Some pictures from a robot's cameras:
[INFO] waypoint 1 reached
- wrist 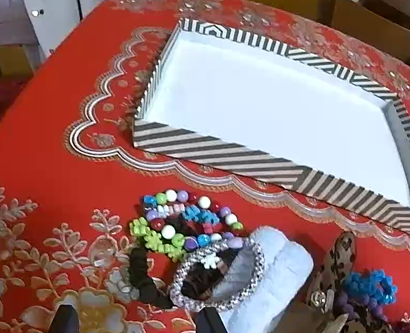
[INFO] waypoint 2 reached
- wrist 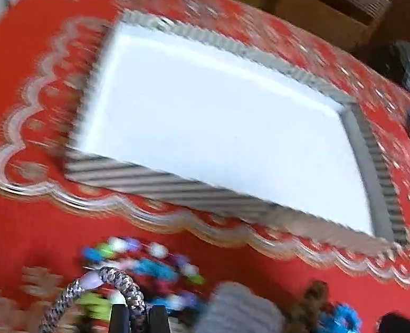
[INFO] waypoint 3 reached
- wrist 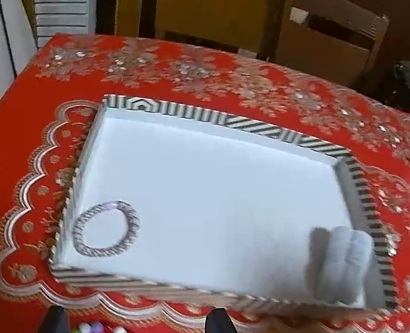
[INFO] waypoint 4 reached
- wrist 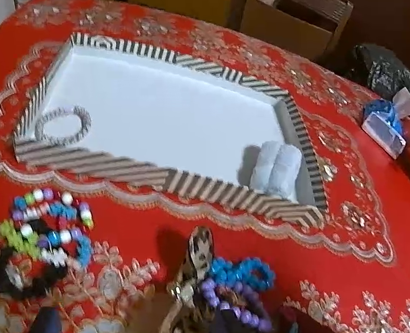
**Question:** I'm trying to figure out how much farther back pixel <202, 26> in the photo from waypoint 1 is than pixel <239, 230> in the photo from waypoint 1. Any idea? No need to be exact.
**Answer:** Around 16 cm, I think.

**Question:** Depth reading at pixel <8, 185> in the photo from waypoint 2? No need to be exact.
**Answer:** Approximately 20 cm.

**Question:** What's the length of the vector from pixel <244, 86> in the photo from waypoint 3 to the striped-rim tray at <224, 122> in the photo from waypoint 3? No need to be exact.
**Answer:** ~16 cm

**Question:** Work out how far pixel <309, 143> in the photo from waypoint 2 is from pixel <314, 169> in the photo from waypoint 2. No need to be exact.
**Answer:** 4 cm

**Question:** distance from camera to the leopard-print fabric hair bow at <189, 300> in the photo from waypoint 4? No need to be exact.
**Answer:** I'd estimate 23 cm.

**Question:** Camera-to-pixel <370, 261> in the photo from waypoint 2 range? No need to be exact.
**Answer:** Estimated at 31 cm.

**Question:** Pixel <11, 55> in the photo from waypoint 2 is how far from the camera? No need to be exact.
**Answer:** Approximately 29 cm.

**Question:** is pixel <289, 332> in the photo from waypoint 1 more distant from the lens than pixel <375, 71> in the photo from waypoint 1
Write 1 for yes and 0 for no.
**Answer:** 0

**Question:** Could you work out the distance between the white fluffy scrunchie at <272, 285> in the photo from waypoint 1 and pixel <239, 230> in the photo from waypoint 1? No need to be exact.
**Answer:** Roughly 7 cm.

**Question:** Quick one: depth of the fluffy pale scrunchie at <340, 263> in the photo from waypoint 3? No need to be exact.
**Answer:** It's 29 cm away.

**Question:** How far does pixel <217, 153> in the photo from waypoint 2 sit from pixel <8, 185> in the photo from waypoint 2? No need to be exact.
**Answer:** That's roughly 18 cm.

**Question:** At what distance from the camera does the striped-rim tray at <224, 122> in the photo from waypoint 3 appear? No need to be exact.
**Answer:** 40 cm from the camera.

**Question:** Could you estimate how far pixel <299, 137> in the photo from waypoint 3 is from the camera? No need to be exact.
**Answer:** Roughly 41 cm.

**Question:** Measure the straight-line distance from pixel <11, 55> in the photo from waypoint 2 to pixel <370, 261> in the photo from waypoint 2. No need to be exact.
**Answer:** Straight line: 43 cm.

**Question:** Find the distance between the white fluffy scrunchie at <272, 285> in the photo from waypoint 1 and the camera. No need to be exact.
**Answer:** It's 19 cm away.

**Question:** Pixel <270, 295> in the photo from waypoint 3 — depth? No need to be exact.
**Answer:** It's roughly 28 cm from the lens.

